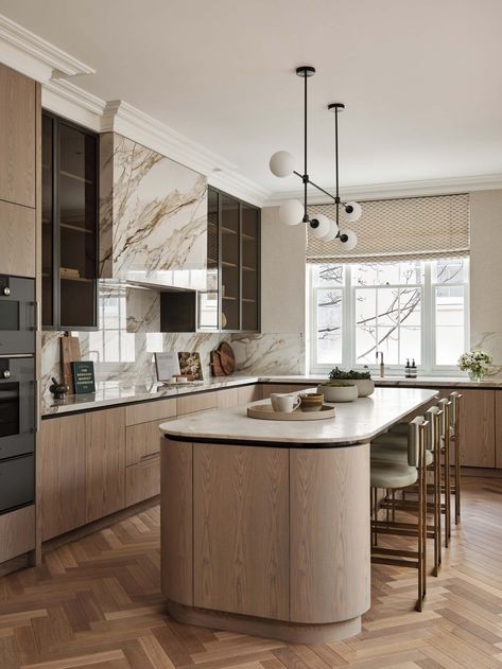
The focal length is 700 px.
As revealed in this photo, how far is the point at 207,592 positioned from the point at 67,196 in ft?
8.90

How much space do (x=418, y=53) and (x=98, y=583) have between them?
329 cm

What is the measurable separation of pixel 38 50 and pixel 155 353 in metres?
2.91

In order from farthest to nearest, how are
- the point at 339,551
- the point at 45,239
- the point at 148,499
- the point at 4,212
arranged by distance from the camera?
the point at 148,499 → the point at 45,239 → the point at 4,212 → the point at 339,551

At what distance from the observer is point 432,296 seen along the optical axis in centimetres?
716

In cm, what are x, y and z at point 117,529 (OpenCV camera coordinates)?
(-87, 127, 457)

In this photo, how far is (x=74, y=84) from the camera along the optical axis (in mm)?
4297

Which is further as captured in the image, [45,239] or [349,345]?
[349,345]

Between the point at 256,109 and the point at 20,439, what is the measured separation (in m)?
2.64

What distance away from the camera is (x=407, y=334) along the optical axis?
727cm

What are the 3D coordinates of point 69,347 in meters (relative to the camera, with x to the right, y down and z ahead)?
(-1.27, 0.09, 4.92)

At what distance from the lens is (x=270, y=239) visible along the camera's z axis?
7.58 m

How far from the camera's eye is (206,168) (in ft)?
19.6

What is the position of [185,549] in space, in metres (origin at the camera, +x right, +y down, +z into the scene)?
(-0.28, 0.93, 3.03)

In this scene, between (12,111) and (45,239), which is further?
(45,239)

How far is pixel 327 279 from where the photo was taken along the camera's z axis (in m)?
7.62

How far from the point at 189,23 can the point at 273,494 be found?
2.31m

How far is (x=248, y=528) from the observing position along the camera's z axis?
2932 millimetres

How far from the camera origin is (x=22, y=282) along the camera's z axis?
3.70m

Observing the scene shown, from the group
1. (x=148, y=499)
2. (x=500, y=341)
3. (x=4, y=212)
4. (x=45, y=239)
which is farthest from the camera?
(x=500, y=341)

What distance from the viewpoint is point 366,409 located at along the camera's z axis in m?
3.95

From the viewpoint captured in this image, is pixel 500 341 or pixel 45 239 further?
pixel 500 341

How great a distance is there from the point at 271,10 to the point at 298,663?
113 inches
